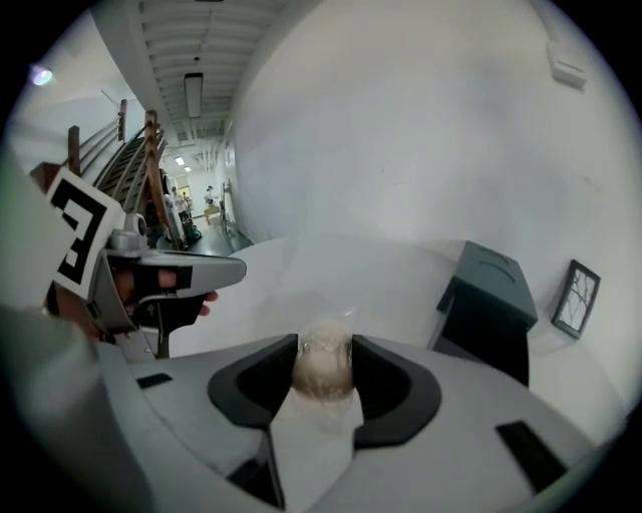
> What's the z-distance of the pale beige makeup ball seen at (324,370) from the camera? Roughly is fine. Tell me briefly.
Around 84 mm.
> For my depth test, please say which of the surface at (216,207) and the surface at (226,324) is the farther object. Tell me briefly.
The surface at (216,207), by depth.
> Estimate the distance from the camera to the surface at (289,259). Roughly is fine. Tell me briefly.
The depth is 373 mm.
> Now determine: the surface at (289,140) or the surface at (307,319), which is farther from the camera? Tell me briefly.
Probably the surface at (289,140).
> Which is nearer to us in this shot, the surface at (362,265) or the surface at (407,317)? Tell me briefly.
That would be the surface at (407,317).
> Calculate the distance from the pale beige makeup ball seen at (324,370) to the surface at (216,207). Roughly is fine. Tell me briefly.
Roughly 4159 mm in a straight line.
